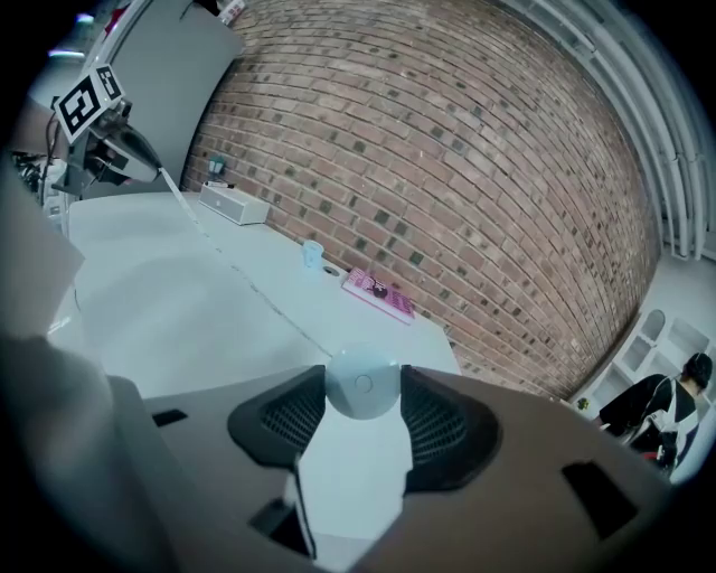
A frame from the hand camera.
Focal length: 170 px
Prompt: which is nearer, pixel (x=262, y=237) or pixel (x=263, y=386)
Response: Looks like pixel (x=263, y=386).

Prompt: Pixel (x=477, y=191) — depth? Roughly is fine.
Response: I'd estimate 0.47 meters.

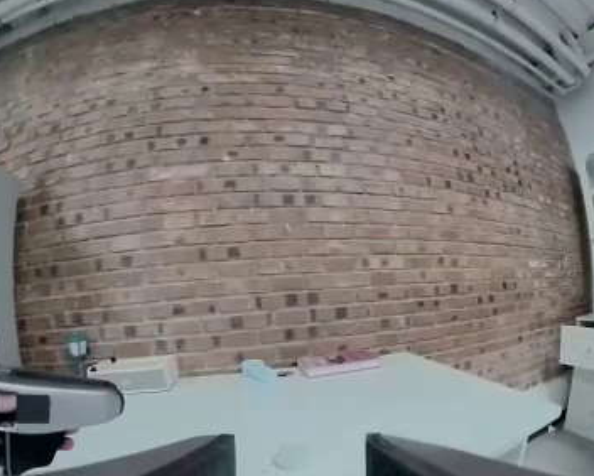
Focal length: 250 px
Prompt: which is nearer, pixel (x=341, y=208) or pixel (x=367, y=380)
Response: Looks like pixel (x=367, y=380).

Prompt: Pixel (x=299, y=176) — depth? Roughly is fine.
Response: I'd estimate 0.95 meters.

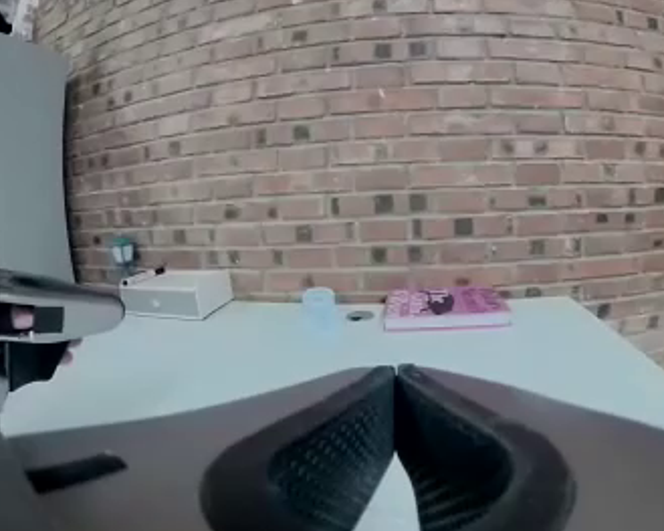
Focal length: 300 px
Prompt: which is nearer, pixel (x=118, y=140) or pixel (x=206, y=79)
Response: Looks like pixel (x=206, y=79).

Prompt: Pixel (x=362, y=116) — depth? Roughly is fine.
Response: I'd estimate 0.62 meters.

